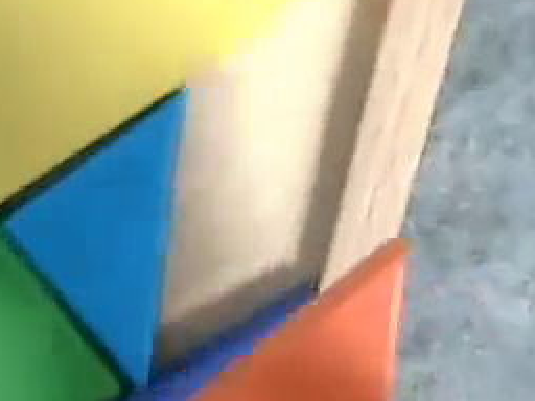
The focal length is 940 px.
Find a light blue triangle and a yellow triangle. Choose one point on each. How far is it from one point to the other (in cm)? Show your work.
Light blue triangle: at (92, 234), depth ~ 14.6 cm
Yellow triangle: at (28, 1), depth ~ 13.3 cm
Difference in the image plane ~ 3.3 cm
Depth difference = 14.6 - 13.3 = 1.3 cm
Total distance = sqrt(difference in the image plane**2 + depth difference**2) = sqrt(3.3**2 + 1.3**2) = 3.5 cm
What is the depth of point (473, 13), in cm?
14.0
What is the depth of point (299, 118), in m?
0.14
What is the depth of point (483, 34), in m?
0.14
